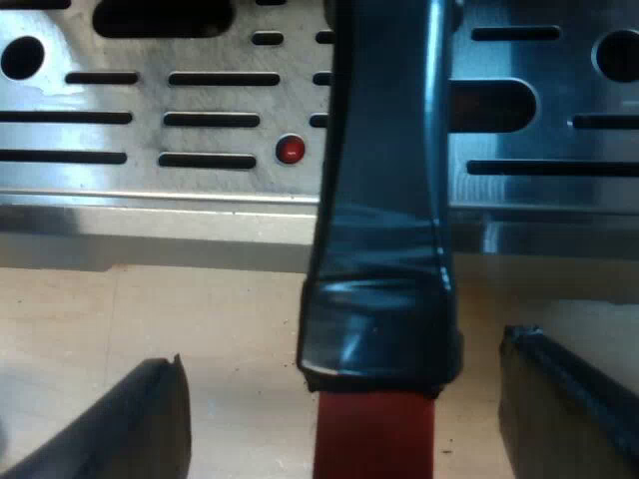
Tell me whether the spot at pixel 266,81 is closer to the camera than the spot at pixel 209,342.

Yes

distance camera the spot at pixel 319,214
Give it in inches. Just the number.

4.0

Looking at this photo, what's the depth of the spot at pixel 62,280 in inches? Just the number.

11.1

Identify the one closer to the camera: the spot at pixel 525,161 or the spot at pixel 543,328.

spot at pixel 525,161

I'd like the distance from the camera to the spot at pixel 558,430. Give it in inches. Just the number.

3.5

